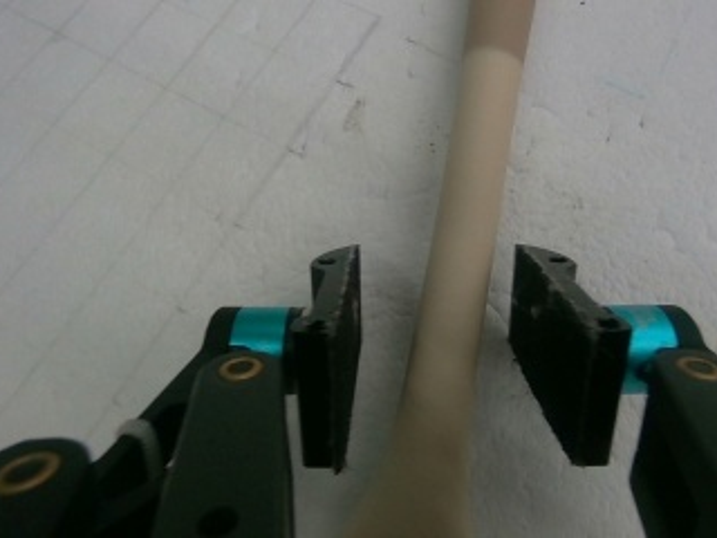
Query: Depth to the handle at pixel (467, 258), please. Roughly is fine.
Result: 4 in.
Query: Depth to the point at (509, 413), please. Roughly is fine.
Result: 4 in.
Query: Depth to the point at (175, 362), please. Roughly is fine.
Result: 4 in.
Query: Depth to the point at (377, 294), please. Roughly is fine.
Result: 4 in.
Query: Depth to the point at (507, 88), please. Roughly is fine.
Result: 5 in.
